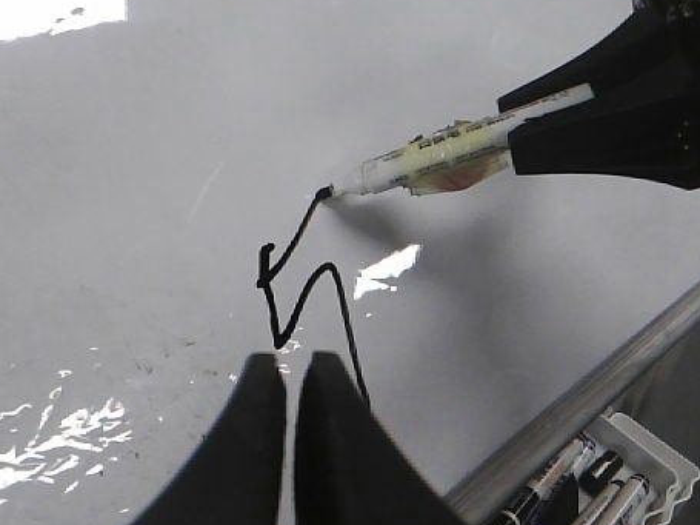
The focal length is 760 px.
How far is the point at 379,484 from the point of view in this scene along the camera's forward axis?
0.08 metres

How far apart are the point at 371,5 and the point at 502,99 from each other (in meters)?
0.10

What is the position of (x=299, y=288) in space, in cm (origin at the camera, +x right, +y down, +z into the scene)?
(-2.2, 1.1, 32.5)

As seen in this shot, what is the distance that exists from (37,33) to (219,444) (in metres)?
0.23

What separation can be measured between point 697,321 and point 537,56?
0.20 m

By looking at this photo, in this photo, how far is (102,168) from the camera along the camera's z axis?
0.907ft

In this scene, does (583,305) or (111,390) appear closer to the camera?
(111,390)

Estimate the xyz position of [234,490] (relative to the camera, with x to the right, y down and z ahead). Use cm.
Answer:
(-1.2, 2.2, 7.7)

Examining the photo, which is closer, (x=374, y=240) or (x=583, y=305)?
(x=374, y=240)

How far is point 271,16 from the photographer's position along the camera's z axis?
1.124 feet

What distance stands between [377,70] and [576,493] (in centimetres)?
36.2

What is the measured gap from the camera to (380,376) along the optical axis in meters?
0.34

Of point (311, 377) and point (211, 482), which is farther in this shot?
point (311, 377)

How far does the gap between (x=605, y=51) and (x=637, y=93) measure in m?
0.03

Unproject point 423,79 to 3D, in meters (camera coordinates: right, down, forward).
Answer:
(0.040, -0.098, 0.403)

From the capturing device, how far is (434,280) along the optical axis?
14.91 inches

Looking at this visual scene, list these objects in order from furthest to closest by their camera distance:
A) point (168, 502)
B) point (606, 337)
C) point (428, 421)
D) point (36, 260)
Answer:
point (606, 337) → point (428, 421) → point (36, 260) → point (168, 502)

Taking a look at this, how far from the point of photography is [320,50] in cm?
35.8

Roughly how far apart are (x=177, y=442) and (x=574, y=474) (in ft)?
1.29

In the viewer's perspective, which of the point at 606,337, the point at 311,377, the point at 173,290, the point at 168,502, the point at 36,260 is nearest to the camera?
the point at 168,502

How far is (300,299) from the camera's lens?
1.065 ft

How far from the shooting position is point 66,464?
0.828 ft

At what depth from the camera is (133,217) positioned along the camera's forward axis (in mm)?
281
